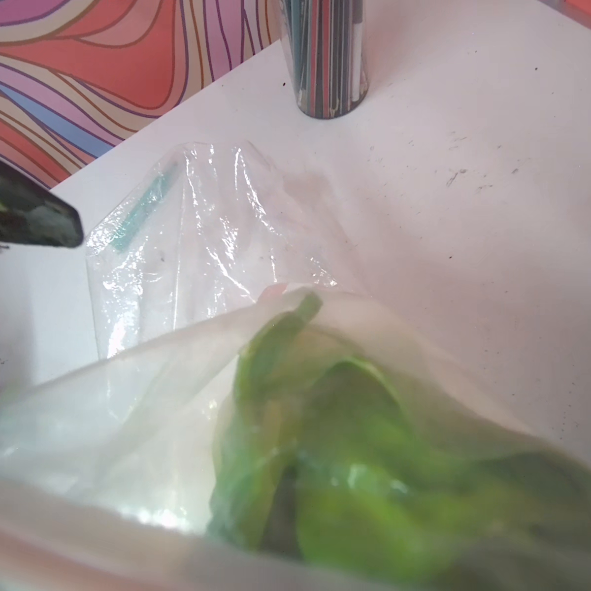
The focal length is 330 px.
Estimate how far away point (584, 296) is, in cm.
25.3
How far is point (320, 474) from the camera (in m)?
0.192
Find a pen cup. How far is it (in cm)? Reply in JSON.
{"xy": [321, 25], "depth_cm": 29.8}
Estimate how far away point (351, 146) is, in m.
0.353
